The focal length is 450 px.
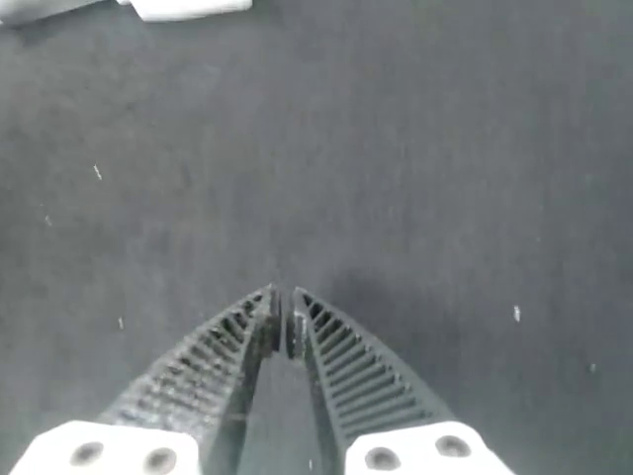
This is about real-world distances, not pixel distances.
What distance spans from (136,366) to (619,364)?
0.161 metres

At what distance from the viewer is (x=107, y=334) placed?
0.162m

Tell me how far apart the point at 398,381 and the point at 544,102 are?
0.432 feet

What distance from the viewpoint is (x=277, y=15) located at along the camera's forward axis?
0.617ft

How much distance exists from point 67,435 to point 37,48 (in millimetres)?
180

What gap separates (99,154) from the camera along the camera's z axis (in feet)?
0.589

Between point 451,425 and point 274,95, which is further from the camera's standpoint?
point 274,95

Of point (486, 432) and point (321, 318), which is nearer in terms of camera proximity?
point (321, 318)

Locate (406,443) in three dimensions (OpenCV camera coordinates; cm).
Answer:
(1.6, 3.6, 7.6)

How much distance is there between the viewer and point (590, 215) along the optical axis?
15.8 cm

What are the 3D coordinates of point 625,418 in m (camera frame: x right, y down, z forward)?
(0.100, 0.059, 0.142)

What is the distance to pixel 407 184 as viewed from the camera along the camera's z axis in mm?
167

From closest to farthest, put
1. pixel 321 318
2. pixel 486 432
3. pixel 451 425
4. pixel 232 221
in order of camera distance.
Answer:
1. pixel 451 425
2. pixel 321 318
3. pixel 486 432
4. pixel 232 221

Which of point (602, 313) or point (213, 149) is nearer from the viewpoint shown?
point (602, 313)

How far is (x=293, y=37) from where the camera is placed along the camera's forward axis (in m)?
0.185

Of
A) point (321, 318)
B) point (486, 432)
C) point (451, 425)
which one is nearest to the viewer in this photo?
point (451, 425)

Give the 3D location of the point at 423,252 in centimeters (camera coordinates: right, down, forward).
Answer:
(4.0, 0.8, 16.0)

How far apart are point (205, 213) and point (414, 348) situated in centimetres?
9.0

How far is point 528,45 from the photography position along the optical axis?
177 mm

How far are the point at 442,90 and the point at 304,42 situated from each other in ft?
0.194

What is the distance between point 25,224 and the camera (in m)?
0.175

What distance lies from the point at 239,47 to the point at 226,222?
2.94 inches

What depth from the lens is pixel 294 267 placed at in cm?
16.3
